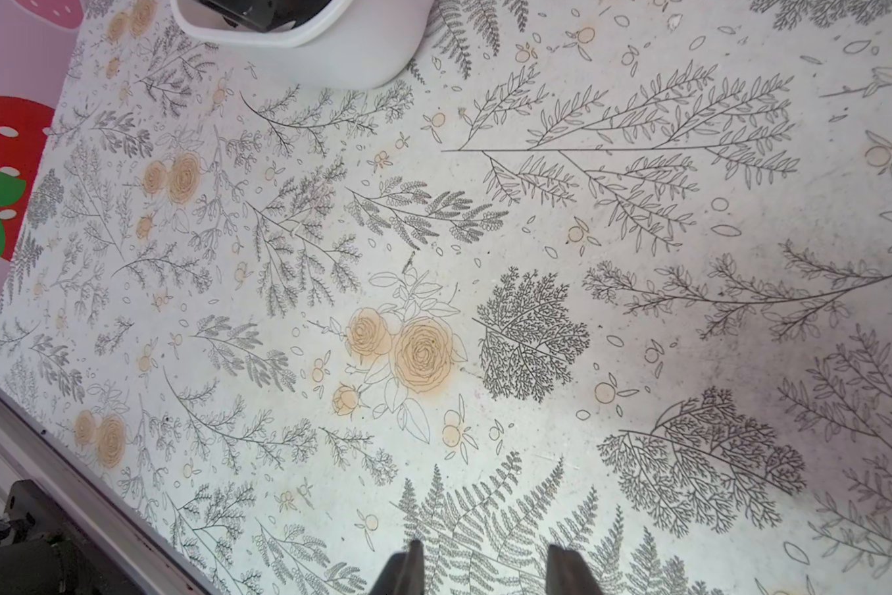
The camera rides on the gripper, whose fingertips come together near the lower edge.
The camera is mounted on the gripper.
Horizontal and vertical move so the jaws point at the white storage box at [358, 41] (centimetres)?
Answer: Correction is 6.5 cm left and 11.0 cm up.
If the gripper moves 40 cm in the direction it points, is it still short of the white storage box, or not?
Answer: nope
